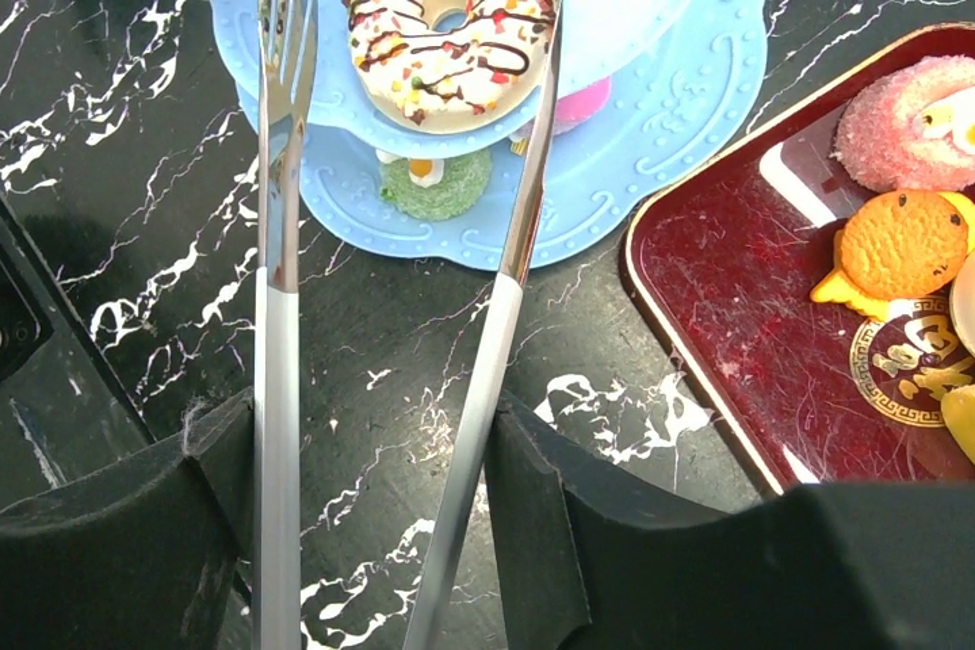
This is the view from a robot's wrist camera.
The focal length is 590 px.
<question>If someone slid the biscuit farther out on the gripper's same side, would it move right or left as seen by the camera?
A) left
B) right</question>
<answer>B</answer>
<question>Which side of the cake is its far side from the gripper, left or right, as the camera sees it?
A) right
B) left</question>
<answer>A</answer>
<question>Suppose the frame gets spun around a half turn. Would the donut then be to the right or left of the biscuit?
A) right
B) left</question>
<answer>A</answer>
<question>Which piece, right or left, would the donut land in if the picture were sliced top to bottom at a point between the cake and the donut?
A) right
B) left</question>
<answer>B</answer>
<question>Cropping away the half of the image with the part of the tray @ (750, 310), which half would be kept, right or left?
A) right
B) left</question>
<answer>B</answer>
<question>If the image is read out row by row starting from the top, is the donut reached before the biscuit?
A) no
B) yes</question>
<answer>B</answer>
